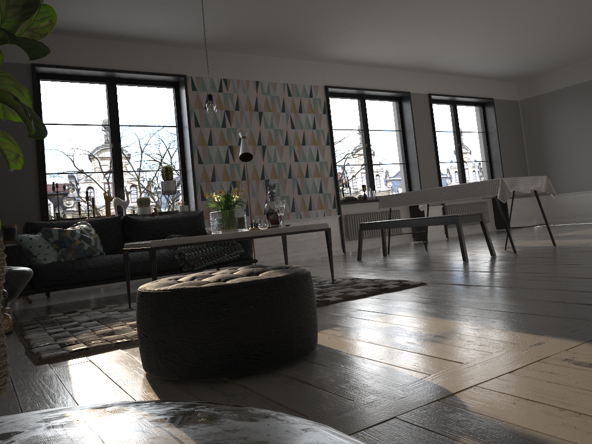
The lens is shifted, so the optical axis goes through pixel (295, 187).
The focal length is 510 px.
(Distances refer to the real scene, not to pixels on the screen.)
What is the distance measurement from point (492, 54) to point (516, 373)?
792cm

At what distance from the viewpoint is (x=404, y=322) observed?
247 centimetres

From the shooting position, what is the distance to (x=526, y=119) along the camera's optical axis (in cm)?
1057

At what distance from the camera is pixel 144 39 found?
20.9 feet

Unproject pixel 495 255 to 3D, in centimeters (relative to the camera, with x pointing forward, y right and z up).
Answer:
(518, 202, -69)

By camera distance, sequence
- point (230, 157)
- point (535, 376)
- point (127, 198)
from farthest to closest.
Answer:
point (230, 157) > point (127, 198) > point (535, 376)

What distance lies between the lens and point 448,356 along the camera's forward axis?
5.97 ft

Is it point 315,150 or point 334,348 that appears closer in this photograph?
point 334,348

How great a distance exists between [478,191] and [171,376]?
4460 mm

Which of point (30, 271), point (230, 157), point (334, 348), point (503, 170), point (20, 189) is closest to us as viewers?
point (334, 348)

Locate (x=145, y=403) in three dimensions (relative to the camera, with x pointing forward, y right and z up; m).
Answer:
(0.31, -0.09, -0.13)

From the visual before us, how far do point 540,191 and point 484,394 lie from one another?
15.8 feet

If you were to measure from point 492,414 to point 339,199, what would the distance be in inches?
259

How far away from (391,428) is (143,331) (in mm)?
1039

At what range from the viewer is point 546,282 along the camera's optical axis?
10.6 feet

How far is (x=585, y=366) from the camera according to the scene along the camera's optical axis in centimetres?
156

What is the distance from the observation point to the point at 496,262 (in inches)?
181

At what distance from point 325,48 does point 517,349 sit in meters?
6.16

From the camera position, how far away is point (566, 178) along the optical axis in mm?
9914

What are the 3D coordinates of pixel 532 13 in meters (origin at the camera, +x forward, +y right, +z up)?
(6.80, 3.14, 2.31)

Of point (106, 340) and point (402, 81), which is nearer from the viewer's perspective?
point (106, 340)

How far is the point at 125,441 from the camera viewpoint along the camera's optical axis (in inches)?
8.8

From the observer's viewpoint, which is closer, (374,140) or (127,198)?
(127,198)
